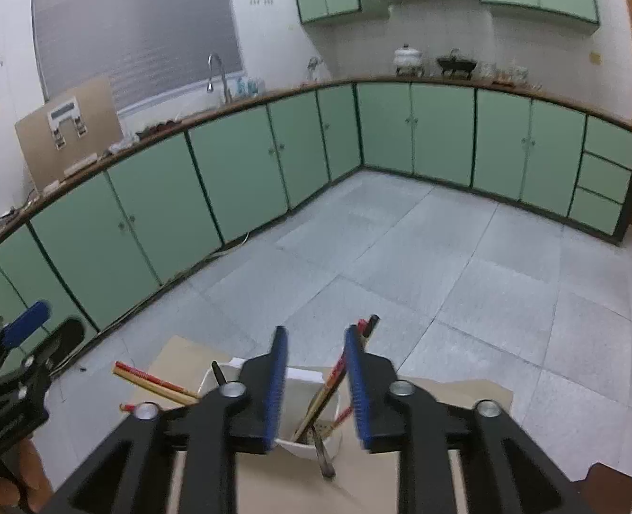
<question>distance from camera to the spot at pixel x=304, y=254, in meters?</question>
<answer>The z-distance from the camera to the spot at pixel x=304, y=254 is 1.529 meters.</answer>
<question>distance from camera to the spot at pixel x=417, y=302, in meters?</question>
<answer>The z-distance from the camera to the spot at pixel x=417, y=302 is 1.146 meters.</answer>
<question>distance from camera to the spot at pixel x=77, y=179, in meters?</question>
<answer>The z-distance from the camera to the spot at pixel x=77, y=179 is 0.899 meters.</answer>
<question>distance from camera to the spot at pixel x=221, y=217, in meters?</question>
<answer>The z-distance from the camera to the spot at pixel x=221, y=217 is 1.539 meters.</answer>
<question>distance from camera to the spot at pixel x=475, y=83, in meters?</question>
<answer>The z-distance from the camera to the spot at pixel x=475, y=83 is 1.358 meters.</answer>
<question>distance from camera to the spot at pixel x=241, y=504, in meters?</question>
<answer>The z-distance from the camera to the spot at pixel x=241, y=504 is 0.257 meters.</answer>
